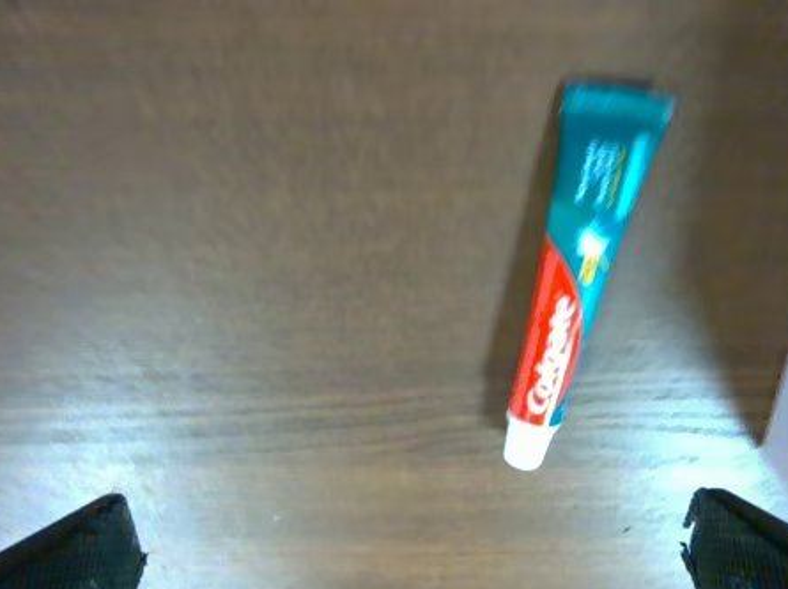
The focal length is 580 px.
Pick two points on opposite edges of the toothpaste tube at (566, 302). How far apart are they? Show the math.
Actual size: about 14.9 cm
Edges: (525, 468), (621, 87)
Size in pixels = sqrt((621 - 525)^2 + (468 - 87)^2) = 393 px
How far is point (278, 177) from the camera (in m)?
0.205
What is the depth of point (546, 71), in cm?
19.0
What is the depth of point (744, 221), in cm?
21.0
